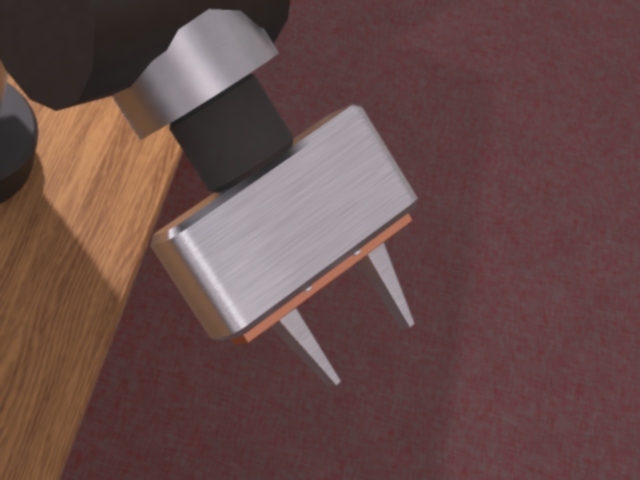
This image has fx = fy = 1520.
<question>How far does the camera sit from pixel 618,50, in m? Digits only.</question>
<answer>2.79</answer>
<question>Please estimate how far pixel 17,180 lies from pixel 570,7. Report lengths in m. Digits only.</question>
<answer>1.91</answer>
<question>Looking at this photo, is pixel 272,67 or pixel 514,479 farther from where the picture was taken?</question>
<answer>pixel 272,67</answer>
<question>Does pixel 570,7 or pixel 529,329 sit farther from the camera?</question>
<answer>pixel 570,7</answer>
